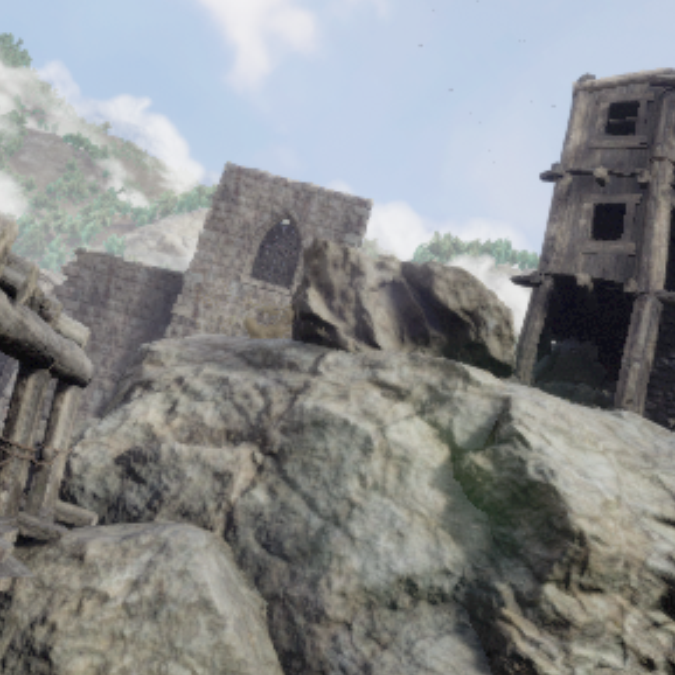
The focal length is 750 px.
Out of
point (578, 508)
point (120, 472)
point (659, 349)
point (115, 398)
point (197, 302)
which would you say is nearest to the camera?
point (578, 508)

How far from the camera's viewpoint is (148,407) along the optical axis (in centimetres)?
1457

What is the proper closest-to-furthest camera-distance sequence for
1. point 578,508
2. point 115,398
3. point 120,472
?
1. point 578,508
2. point 120,472
3. point 115,398

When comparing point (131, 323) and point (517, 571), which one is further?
point (131, 323)

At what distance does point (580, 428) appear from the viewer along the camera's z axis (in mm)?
11076

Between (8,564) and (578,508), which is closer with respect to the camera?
(8,564)

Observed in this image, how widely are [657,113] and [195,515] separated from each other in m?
13.8

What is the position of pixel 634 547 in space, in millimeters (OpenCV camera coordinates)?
(3693, 2471, 10118)

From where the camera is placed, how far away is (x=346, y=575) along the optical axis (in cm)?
1042

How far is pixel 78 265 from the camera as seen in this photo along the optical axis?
29481mm

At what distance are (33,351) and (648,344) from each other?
1218 centimetres

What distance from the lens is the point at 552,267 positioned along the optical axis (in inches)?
683

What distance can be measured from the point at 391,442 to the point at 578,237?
842 centimetres

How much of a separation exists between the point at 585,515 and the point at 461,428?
2391mm

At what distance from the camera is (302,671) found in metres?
9.88

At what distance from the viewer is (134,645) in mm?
9206

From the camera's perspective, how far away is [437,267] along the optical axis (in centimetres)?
1369

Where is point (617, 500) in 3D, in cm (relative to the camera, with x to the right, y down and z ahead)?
(358, 195, 1023)

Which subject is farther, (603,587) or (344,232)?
(344,232)

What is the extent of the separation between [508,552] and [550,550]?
60 cm

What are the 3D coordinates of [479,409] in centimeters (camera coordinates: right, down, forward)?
(213, 96, 1164)

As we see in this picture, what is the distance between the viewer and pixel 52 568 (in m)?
9.83

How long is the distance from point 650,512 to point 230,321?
19.4 meters
